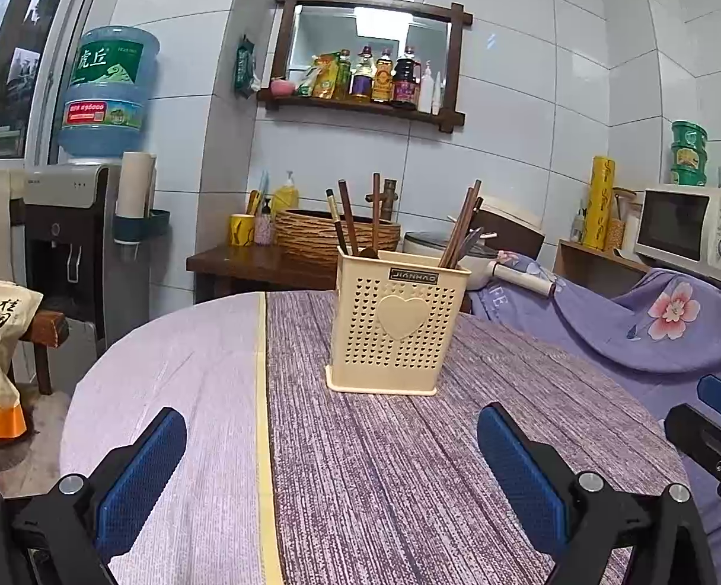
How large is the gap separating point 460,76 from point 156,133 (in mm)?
1112

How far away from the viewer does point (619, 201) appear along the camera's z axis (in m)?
1.09

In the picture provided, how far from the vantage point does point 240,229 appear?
1188 millimetres

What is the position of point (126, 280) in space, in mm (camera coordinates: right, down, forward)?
(-660, -37, 878)

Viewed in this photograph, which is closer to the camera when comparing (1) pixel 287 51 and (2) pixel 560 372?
(2) pixel 560 372

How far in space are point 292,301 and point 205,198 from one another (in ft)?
1.87

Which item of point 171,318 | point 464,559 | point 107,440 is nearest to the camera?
point 464,559

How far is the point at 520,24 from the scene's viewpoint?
1117mm

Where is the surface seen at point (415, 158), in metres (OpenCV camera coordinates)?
(0.211, -0.502, 1.297)

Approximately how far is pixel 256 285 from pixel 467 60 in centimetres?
117.1

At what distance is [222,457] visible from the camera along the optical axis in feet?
0.86

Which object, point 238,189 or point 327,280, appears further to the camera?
point 238,189

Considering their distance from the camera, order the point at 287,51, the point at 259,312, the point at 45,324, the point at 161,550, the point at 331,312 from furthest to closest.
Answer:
the point at 287,51 → the point at 331,312 → the point at 259,312 → the point at 45,324 → the point at 161,550

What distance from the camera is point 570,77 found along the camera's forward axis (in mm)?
1167

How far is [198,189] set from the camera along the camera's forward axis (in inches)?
37.40

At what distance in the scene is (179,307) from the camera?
1.04 meters

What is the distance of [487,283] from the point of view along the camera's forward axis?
98.0 cm

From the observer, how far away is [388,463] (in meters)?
0.29

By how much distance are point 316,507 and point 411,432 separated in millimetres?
138

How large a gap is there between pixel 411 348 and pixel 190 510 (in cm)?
28.0

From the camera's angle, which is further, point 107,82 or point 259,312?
point 107,82

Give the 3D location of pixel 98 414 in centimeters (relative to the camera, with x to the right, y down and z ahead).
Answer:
(-24.6, 11.5, 26.4)

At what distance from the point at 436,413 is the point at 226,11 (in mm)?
1175
